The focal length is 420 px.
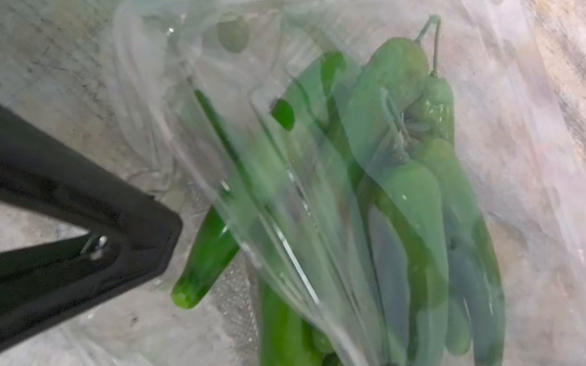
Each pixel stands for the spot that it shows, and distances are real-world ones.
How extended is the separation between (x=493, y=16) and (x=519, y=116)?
55mm

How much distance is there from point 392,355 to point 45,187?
9.0cm

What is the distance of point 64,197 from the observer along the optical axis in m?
0.086

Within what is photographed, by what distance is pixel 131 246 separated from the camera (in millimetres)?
104

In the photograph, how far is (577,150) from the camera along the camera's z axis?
0.716ft

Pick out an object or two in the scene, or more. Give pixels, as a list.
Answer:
- small green peppers (410, 216)

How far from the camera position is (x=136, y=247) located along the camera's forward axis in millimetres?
106

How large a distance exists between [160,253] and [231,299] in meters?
0.060

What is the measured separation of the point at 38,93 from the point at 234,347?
107 mm

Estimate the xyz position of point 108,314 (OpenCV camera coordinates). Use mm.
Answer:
(-60, 41, 158)

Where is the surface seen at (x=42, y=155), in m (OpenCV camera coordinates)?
(-0.041, -0.004, 0.079)

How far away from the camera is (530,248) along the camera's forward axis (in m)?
0.201

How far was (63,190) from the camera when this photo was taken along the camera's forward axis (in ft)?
0.279

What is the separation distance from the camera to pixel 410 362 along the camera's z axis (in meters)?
0.117

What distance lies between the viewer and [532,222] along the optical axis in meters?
0.203
